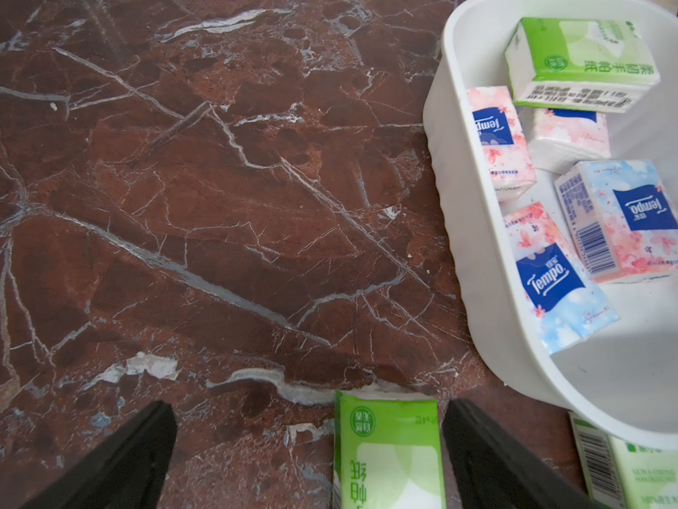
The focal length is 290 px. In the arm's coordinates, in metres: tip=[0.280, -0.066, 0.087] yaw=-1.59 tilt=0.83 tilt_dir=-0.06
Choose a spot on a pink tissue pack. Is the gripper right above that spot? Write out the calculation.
Pink tissue pack: pixel (498, 124)
Spot straight below the gripper: (303, 393)
Error right in the picture ≈ 0.131 m
Error up in the picture ≈ 0.158 m
Picture right, in the arm's axes = (cos(yaw), sin(yaw)) = (cos(-1.59), sin(-1.59)) = (-0.019, -1.000)
Picture up, in the arm's axes = (-sin(yaw), cos(yaw)) = (1.000, -0.019)
Move = error right · picture right + error up · picture up = 0.131 · (-0.019, -1.000) + 0.158 · (1.000, -0.019) = (0.156, -0.134) m
Goal = tip + move = (0.280, -0.066) + (0.156, -0.134) = (0.436, -0.200) m
Length of the move = √(0.156² + (-0.134)²) = 0.206 m
Lined up (within 0.02 m)? 0.206 ≥ 0.02, so no
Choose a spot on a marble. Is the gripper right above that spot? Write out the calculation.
Marble: pixel (173, 219)
Spot straight below the gripper: (303, 393)
Error right in the picture ≈ -0.093 m
Error up in the picture ≈ 0.105 m
Picture right, in the arm's axes = (cos(yaw), sin(yaw)) = (cos(-1.59), sin(-1.59)) = (-0.019, -1.000)
Picture up, in the arm's axes = (-sin(yaw), cos(yaw)) = (1.000, -0.019)
Move = error right · picture right + error up · picture up = -0.093 · (-0.019, -1.000) + 0.105 · (1.000, -0.019) = (0.107, 0.091) m
Goal = tip + move = (0.280, -0.066) + (0.107, 0.091) = (0.387, 0.025) m
Length of the move = √(0.107² + 0.091²) = 0.140 m
Lined up (within 0.02 m)? 0.140 ≥ 0.02, so no
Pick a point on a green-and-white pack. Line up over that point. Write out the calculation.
Green-and-white pack: pixel (579, 64)
Spot straight below the gripper: (303, 393)
Error right in the picture ≈ 0.168 m
Error up in the picture ≈ 0.175 m
Picture right, in the arm's axes = (cos(yaw), sin(yaw)) = (cos(-1.59), sin(-1.59)) = (-0.019, -1.000)
Picture up, in the arm's axes = (-sin(yaw), cos(yaw)) = (1.000, -0.019)
Move = error right · picture right + error up · picture up = 0.168 · (-0.019, -1.000) + 0.175 · (1.000, -0.019) = (0.172, -0.171) m
Goal = tip + move = (0.280, -0.066) + (0.172, -0.171) = (0.452, -0.237) m
Length of the move = √(0.172² + (-0.171)²) = 0.243 m
Lined up before moving (within 0.02 m)? 0.243 ≥ 0.02, so no
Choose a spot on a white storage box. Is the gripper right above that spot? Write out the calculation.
White storage box: pixel (636, 378)
Spot straight below the gripper: (303, 393)
Error right in the picture ≈ 0.199 m
Error up in the picture ≈ 0.007 m
Picture right, in the arm's axes = (cos(yaw), sin(yaw)) = (cos(-1.59), sin(-1.59)) = (-0.019, -1.000)
Picture up, in the arm's axes = (-sin(yaw), cos(yaw)) = (1.000, -0.019)
Move = error right · picture right + error up · picture up = 0.199 · (-0.019, -1.000) + 0.007 · (1.000, -0.019) = (0.003, -0.199) m
Goal = tip + move = (0.280, -0.066) + (0.003, -0.199) = (0.283, -0.265) m
Length of the move = √(0.003² + (-0.199)²) = 0.199 m
Lined up (within 0.02 m)? 0.199 ≥ 0.02, so no
